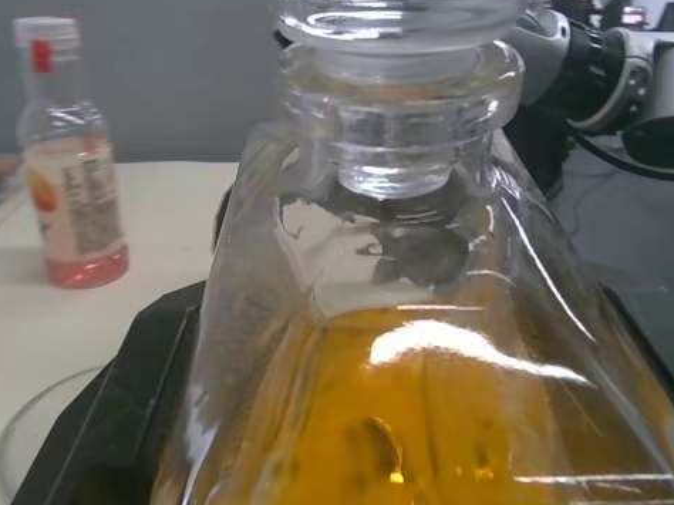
I need to know whether the bottle @ <64, 135> is narrow enough for fingers that open to 2.5 centimetres. Is it?
no
Answer down or up: on screen, which way is the cap @ <57, 32> from the bottle @ <64, 135>?
up
